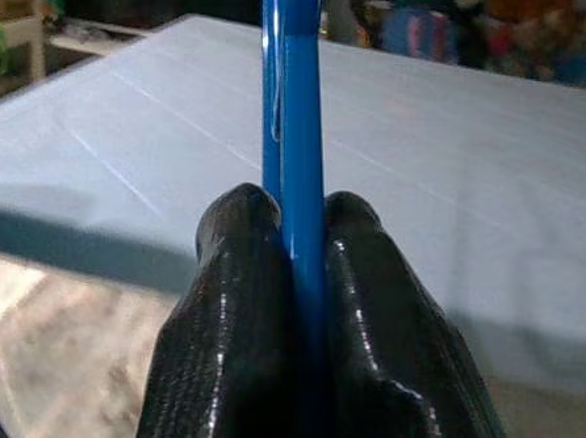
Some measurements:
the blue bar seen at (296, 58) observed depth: 91 millimeters
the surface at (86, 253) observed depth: 297 millimeters
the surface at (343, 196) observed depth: 88 millimeters
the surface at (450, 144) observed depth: 512 millimeters
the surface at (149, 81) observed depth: 535 millimeters
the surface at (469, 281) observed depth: 320 millimeters
